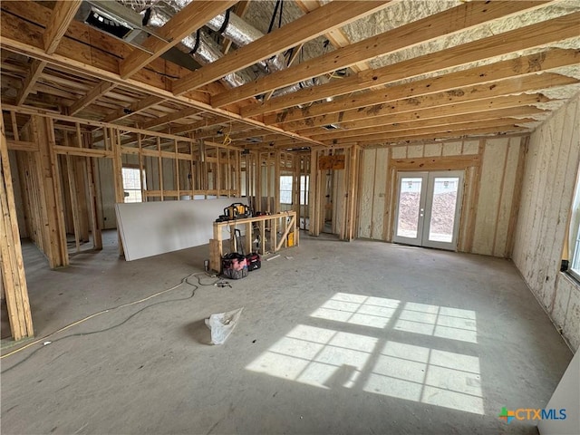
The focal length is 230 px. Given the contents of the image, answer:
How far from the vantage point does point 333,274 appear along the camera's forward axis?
430cm

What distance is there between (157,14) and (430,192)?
21.1 feet

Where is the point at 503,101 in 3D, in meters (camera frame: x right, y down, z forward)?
(3.06, -1.66, 3.32)

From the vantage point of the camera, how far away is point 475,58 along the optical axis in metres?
2.15

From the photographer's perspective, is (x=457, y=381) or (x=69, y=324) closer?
(x=457, y=381)

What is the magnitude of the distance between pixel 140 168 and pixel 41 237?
8.45 ft

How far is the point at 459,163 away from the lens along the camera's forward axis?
18.7 ft

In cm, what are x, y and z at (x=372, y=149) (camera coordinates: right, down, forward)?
(247, -204, 690)

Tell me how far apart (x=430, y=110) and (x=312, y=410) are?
434 centimetres

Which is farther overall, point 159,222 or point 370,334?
point 159,222

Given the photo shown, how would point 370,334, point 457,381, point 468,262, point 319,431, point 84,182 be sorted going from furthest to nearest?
1. point 84,182
2. point 468,262
3. point 370,334
4. point 457,381
5. point 319,431

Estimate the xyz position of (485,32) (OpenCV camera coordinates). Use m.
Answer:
(1.79, -1.70, 2.12)

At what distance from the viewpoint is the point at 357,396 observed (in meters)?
1.79

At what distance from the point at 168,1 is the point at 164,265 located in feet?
13.6

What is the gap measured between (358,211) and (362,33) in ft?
18.3

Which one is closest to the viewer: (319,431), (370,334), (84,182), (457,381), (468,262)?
(319,431)

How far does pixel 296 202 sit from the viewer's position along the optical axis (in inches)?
343

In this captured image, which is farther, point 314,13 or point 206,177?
point 206,177

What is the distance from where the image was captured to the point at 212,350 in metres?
2.25

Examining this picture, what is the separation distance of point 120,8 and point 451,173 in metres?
6.73

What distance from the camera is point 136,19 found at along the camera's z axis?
1.80 m

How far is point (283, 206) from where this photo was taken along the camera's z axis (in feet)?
37.2

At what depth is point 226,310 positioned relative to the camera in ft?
9.68
